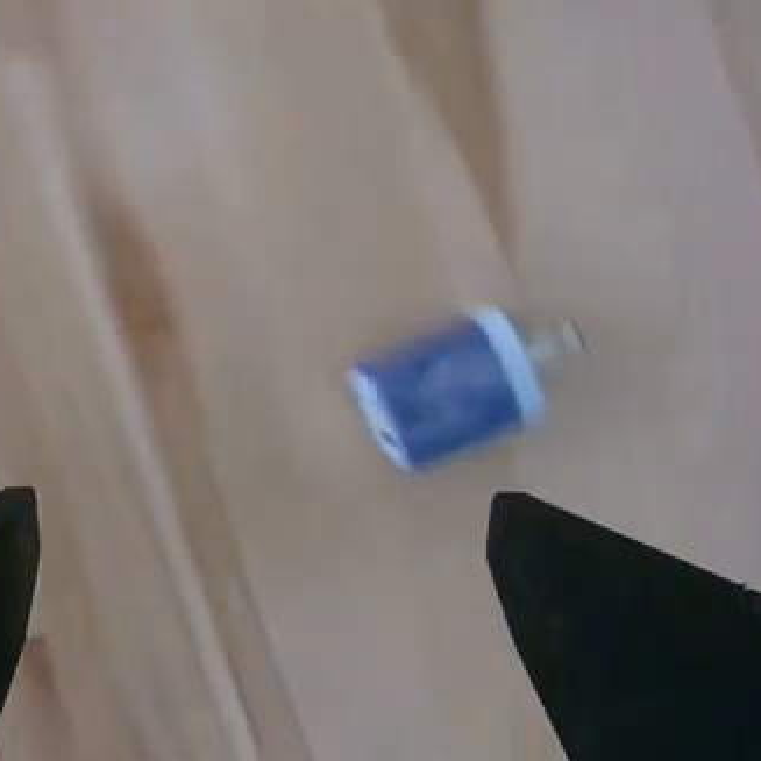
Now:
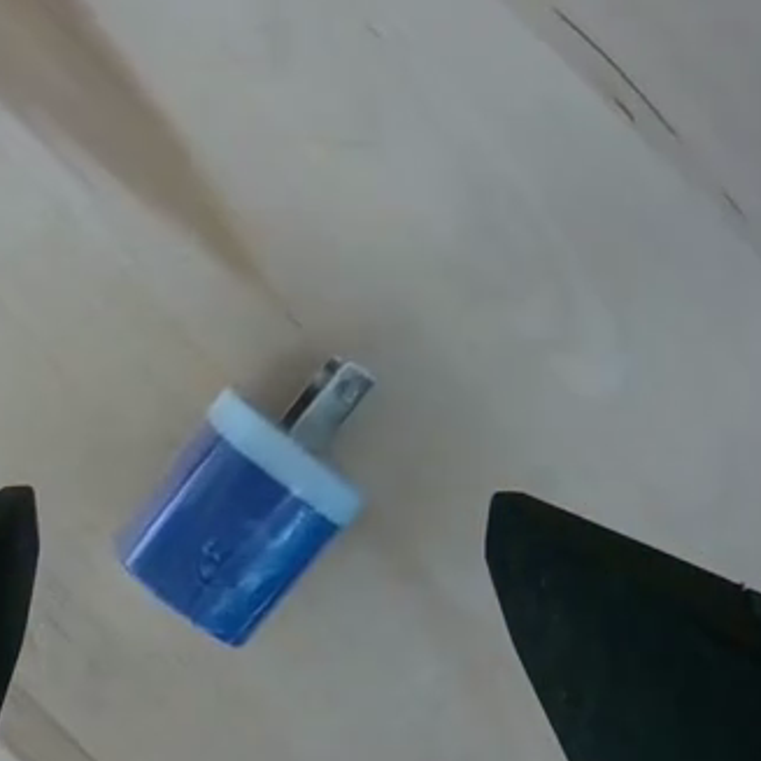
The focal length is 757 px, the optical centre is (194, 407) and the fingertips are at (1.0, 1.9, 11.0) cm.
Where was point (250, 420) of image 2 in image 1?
[505, 330]
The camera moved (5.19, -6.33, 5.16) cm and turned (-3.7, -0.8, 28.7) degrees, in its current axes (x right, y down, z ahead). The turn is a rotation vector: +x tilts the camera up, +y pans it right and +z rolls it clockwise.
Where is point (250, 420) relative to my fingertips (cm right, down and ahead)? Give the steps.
In image 1: (505, 330)
Lens distortion: small
Corrected for the turn = (505, 330) rotated by (3.7, 0.8, -28.7) degrees = (433, 136)
Disparity in y = 136 − 420 = -284 px
Pixels from centre = 136 − 407 = -271 px
Depth = (focal length × move down − pixels from centre × move ahead) / disparity = (757 × (-6.33) − (-271) × 5.16) / (-284) = (-4791.81 − (-1398.36)) / (-284) = -3393.45 / (-284) = 11.9 cm
Right of the camera = (x − centre x) × depth / focal length = (250 − 194) × 11.9 / 757 = 0.9 cm
Down from the camera = (y − centre y) × depth / focal length = (420 − 407) × 11.9 / 757 = 0.2 cm
From the fingertips = (right, down, depth) − fingertips = (0.9, 0.2, 11.9) − (1.0, 1.9, 11.0) = (-0.1, -1.7, 0.9) cm
Is that point where the fingertips would close? maybe
